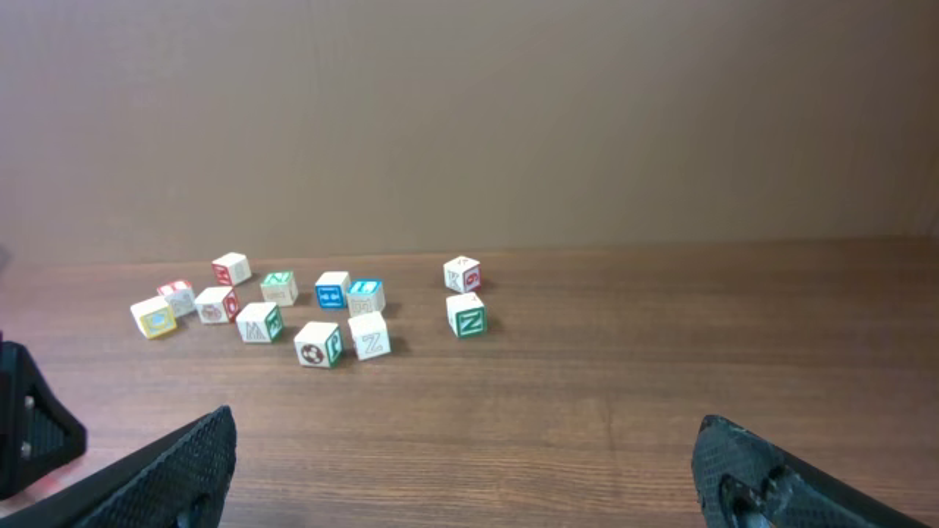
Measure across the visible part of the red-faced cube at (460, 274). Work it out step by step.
True span ≈ 4.1 cm
Edges: (444, 276), (481, 272)
Span in pixels = √((481 − 444)² + (276 − 272)²) = 37 px
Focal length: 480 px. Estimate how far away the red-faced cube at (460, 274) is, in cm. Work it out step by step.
Distance = focal length × true span / span in pixels = 480 × 4.1 / 37 = 53.2 cm
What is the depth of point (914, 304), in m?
0.448
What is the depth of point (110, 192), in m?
0.651
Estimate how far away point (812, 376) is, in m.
0.369
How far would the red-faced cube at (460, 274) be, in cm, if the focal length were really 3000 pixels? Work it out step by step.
Distance = focal length × true span / span in pixels = 3000 × 4.1 / 37 = 332.4 cm
